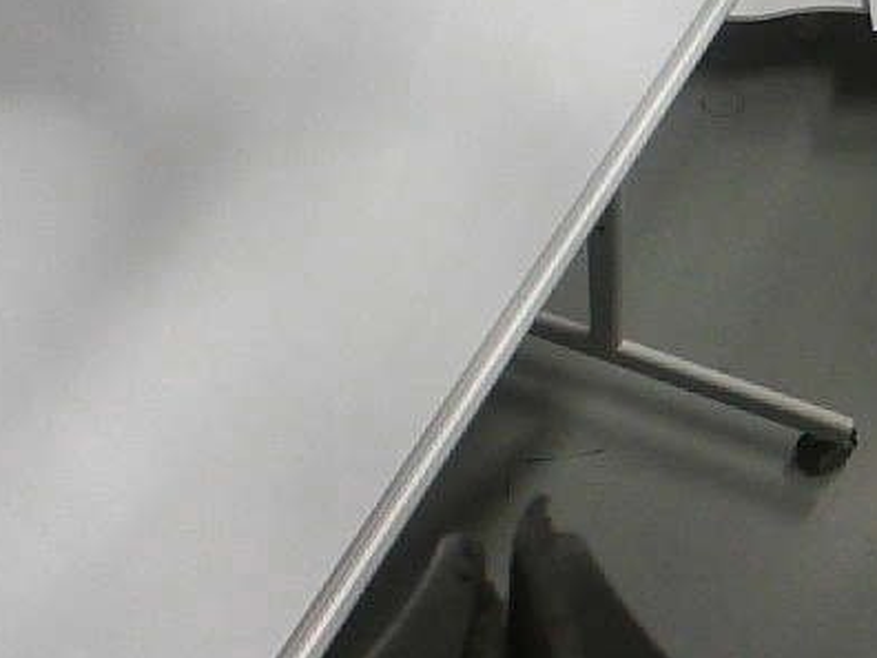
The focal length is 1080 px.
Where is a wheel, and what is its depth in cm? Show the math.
Pixel: (818, 457)
Endpoints: (793, 455), (849, 455)
Apparent size = 849 - 793 = 56 px
True size: about 6.6 cm
Depth = focal length * true size / apparent size = 1080 * 6.6 / 56 = 127.3 cm
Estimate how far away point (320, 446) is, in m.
0.447
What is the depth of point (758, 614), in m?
1.250
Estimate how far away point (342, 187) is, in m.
0.458
